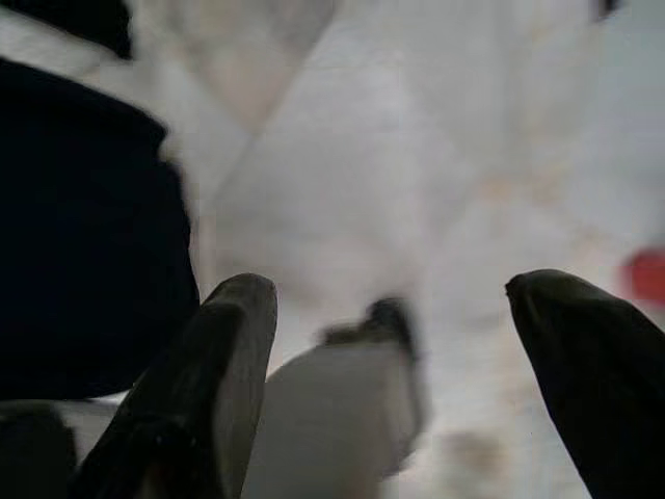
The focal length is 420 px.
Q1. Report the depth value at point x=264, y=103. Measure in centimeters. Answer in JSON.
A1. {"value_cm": 63.6}

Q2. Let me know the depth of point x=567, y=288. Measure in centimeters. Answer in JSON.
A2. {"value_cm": 8.2}

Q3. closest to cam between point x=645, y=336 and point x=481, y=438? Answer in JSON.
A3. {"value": "point x=645, y=336"}

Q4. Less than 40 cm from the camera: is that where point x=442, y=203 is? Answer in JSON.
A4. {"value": false}

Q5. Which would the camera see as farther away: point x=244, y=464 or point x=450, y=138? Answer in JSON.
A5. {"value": "point x=450, y=138"}

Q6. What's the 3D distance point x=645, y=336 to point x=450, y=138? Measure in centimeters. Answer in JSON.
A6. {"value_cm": 56.2}

